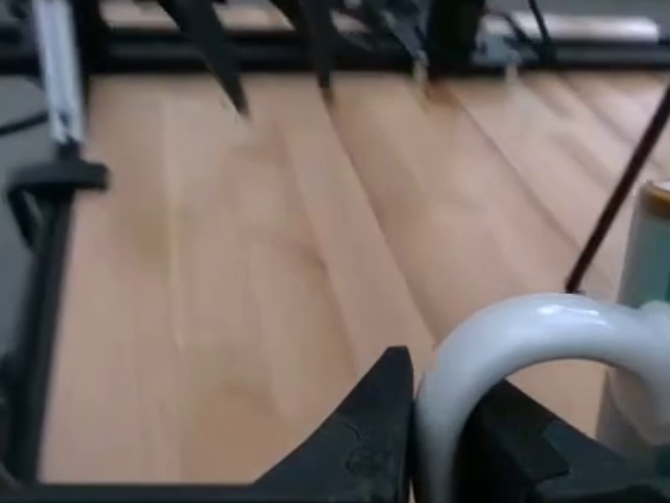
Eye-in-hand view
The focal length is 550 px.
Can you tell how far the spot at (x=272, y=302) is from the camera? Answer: Maybe 316 millimeters.
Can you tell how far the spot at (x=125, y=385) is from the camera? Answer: Maybe 268 millimeters.
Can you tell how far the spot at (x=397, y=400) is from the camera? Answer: Maybe 78 millimeters.
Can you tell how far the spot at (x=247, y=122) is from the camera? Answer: Maybe 466 millimeters.
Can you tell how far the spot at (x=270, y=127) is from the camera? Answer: Maybe 465 millimeters.
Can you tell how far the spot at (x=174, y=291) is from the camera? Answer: Maybe 317 millimeters.
